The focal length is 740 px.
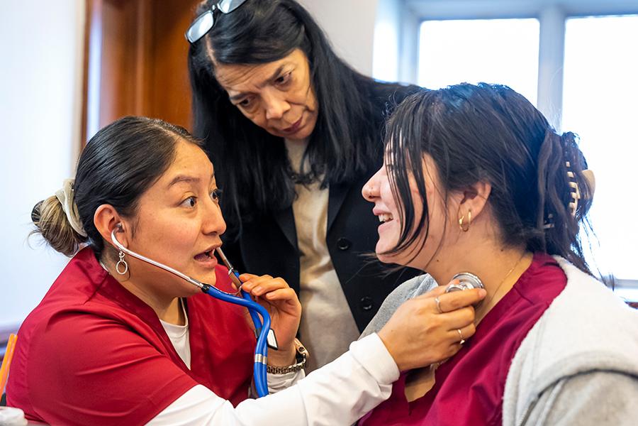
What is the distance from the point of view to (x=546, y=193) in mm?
1272

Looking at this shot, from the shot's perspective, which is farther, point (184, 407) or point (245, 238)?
point (245, 238)

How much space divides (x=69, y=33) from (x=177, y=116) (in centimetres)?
55

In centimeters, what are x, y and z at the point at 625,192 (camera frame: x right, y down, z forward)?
(118, -8, 286)

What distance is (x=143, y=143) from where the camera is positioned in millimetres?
1477

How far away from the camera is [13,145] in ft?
7.70

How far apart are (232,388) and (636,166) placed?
1.98 meters

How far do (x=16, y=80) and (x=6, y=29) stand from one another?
0.52ft

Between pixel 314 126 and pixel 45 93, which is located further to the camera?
pixel 45 93

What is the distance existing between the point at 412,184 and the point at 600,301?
0.38 m

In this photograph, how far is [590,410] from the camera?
952 millimetres

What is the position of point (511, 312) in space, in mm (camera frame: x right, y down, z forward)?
(309, 159, 1194)

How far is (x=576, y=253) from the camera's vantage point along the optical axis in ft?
4.40

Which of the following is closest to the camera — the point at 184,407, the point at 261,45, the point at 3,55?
the point at 184,407

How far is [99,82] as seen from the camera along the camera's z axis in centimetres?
266

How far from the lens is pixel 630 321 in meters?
1.05

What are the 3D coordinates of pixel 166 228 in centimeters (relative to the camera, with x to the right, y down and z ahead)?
(-29, 3, 144)

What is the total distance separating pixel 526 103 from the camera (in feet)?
4.35

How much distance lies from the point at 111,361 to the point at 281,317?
439 millimetres

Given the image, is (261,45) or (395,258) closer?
(395,258)

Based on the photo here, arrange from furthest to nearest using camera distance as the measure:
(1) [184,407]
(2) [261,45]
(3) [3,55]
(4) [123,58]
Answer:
(4) [123,58], (3) [3,55], (2) [261,45], (1) [184,407]

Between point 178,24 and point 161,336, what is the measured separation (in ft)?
5.82

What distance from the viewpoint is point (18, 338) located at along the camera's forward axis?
1375 millimetres
